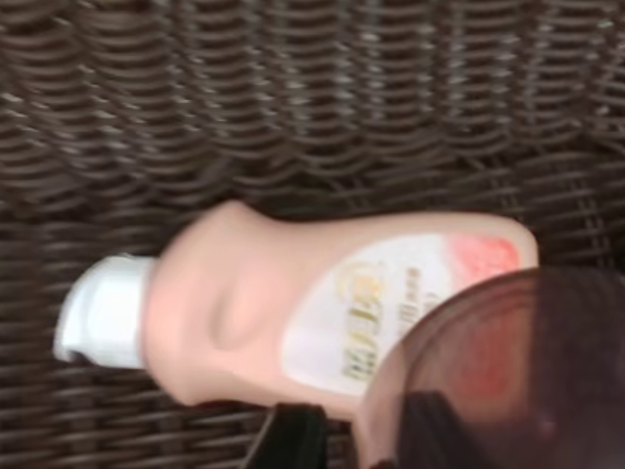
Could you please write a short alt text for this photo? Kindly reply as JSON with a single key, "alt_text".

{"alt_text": "A pink bottle with a white cap lying on its side on a dark brown woven surface, partly covered by a translucent rounded object in the foreground."}

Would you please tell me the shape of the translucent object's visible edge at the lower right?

Rounded, like a curved arc.

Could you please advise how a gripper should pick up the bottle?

Grip gently across its body, avoiding the cap.

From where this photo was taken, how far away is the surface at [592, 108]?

10.3 in

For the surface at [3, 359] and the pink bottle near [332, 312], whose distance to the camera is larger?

the surface at [3, 359]

